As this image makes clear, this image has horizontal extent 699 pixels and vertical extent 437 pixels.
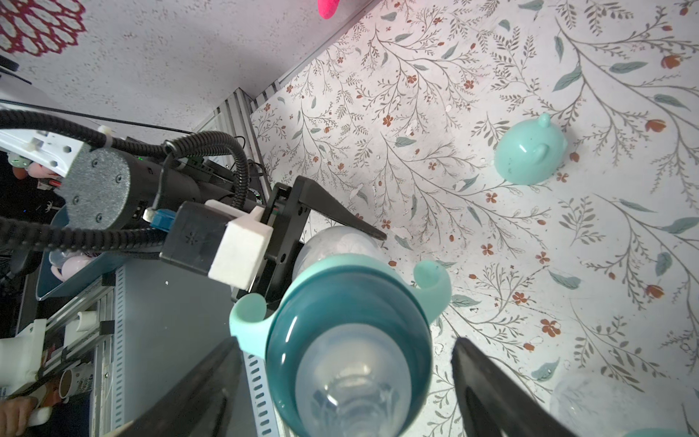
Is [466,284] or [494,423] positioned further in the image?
[466,284]

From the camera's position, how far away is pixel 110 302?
0.612 metres

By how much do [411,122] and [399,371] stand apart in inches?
14.43

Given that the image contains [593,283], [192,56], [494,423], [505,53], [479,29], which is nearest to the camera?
[494,423]

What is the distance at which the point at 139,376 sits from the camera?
1.646 feet

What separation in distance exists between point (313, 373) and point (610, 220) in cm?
34.5

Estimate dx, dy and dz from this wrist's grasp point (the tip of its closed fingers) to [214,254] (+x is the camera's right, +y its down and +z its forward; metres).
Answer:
(-0.070, -0.031, 0.032)

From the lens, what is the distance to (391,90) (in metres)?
0.416

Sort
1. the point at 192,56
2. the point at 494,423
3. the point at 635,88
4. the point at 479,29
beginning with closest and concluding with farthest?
the point at 494,423 < the point at 635,88 < the point at 479,29 < the point at 192,56

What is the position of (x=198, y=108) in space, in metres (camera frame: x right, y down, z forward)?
(-0.374, -0.248, 0.614)

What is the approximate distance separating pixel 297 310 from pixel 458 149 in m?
0.335

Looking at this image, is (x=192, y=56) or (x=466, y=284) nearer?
(x=466, y=284)

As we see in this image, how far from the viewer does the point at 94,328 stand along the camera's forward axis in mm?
577

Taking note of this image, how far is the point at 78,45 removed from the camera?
438 mm

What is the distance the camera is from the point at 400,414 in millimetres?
80

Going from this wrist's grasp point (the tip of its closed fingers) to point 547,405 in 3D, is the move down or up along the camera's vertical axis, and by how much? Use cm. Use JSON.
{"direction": "down", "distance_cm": 12.9}

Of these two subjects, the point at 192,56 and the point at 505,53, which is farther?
the point at 192,56

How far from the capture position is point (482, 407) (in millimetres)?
78

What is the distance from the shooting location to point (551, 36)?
1.087 ft

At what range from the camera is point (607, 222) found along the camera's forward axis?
0.853 ft

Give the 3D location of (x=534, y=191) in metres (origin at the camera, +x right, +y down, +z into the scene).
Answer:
(0.227, -0.025, 0.294)

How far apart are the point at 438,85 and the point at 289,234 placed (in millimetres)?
334

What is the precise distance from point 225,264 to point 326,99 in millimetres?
418

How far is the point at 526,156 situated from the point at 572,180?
0.226 ft

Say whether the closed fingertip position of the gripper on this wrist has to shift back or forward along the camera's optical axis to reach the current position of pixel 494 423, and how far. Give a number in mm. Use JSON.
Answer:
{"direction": "back", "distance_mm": 21}

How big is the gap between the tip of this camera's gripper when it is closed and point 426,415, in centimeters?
27.0

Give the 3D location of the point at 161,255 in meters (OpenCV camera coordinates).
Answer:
(-0.095, 0.020, 0.125)
